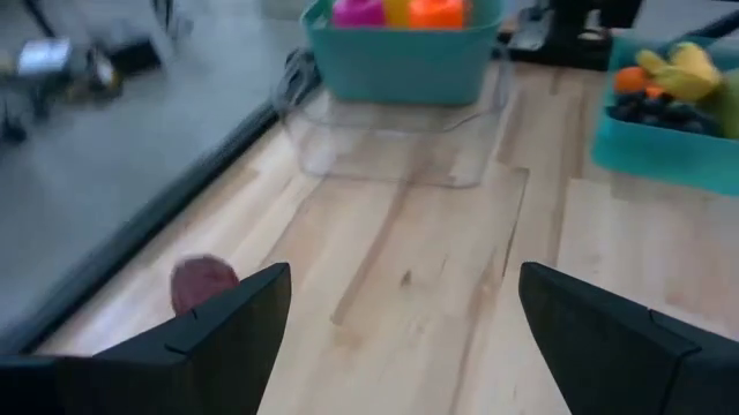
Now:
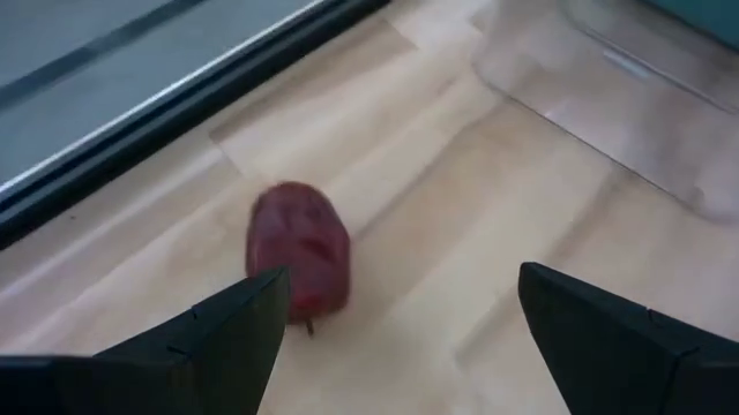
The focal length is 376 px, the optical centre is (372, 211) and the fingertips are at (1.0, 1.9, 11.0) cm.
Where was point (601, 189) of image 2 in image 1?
[396, 197]
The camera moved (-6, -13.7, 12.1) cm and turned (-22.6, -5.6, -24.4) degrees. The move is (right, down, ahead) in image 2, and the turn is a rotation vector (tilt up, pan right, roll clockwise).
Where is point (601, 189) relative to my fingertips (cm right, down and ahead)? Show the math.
Same point in image 1: (396, 197)
Lens distortion: small
Corrected for the turn = (396, 197) rotated by (22.6, 5.6, 24.4) degrees = (474, 63)
Parallax in x = 474 - 601 = -127 px
Pixels from centre = 474 - 372 = 102 px
Depth = (focal length × move right - pixels from centre × move ahead) / parallax = (376 × (-6) - 102 × 12.1) / (-127) = (-2256 - 1234.2) / (-127) = -3490.2 / (-127) = 27.5 cm
Right of the camera ≈ 16.9 cm
Down from the camera ≈ -1.6 cm
From the fingertips = (right, down, depth) - fingertips = (16.9, -1.6, 27.5) - (1.0, 1.9, 11.0) = (15.9, -3.5, 16.5) cm
Between the fingers? no
